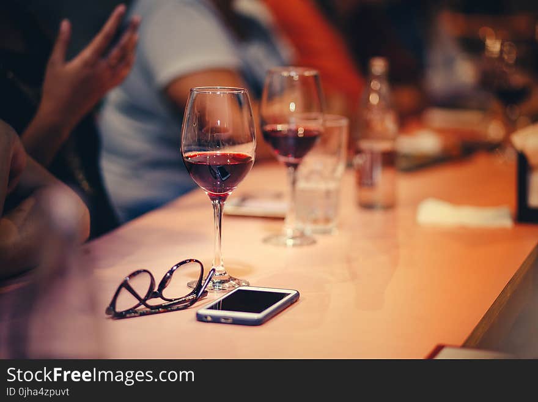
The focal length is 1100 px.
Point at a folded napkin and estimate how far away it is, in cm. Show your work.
Location: (461, 215)
Opposite edges: (417, 212), (513, 221)
Apparent span = √((513 − 417)² + (221 − 212)²) = 96 px
Physical span ≈ 12.5 cm
Depth = focal length × physical span / apparent span = 1100 × 12.5 / 96 = 143.2 cm
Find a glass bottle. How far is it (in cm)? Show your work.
Location: (376, 141)
Opposite edges: (376, 207), (377, 57)
Apparent span = √((377 − 376)² + (207 − 57)²) = 150 px
Physical span ≈ 21.0 cm
Depth = focal length × physical span / apparent span = 1100 × 21.0 / 150 = 154.0 cm
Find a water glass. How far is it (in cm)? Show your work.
Location: (323, 178)
Opposite edges: (311, 232), (335, 115)
Apparent span = √((335 − 311)² + (232 − 115)²) = 119 px
Physical span ≈ 15.3 cm
Depth = focal length × physical span / apparent span = 1100 × 15.3 / 119 = 141.4 cm
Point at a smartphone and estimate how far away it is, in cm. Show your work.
Location: (247, 306)
Opposite edges: (196, 316), (298, 296)
Apparent span = √((298 − 196)² + (316 − 296)²) = 104 px
Physical span ≈ 10.0 cm
Depth = focal length × physical span / apparent span = 1100 × 10.0 / 104 = 105.8 cm
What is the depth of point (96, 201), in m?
1.590
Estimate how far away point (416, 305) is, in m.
1.094
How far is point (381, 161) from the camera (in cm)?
152.9
